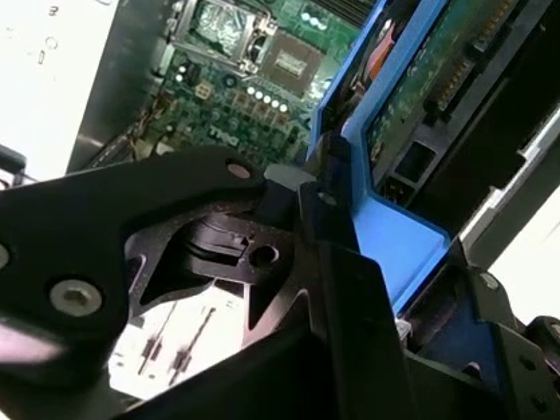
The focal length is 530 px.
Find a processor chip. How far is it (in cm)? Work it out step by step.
Location: (291, 63)
Edges: (266, 52), (314, 76)
Size in the image = sqrt((314 - 266)**2 + (76 - 52)**2) = 54 px
Actual size ~ 4.2 cm
Depth = focal length * actual size / size in the image = 530 * 4.2 / 54 = 41.2 cm
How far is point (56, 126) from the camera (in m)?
0.308
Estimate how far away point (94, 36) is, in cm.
28.2
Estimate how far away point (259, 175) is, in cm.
11.2
